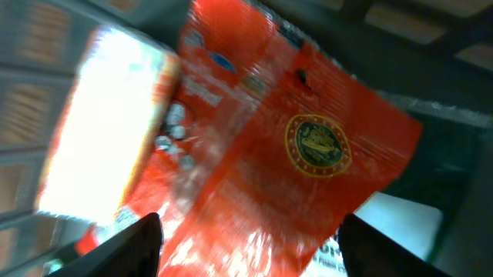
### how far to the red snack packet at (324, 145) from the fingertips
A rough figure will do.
That's about 2 inches.

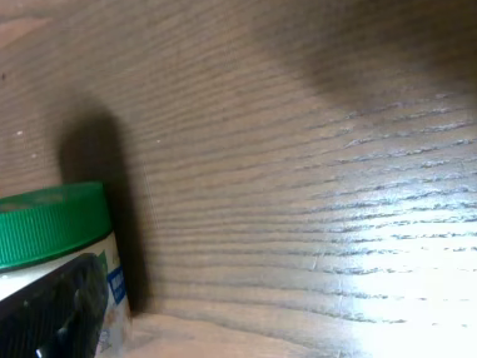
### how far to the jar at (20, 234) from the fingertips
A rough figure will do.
That's about 5 inches.

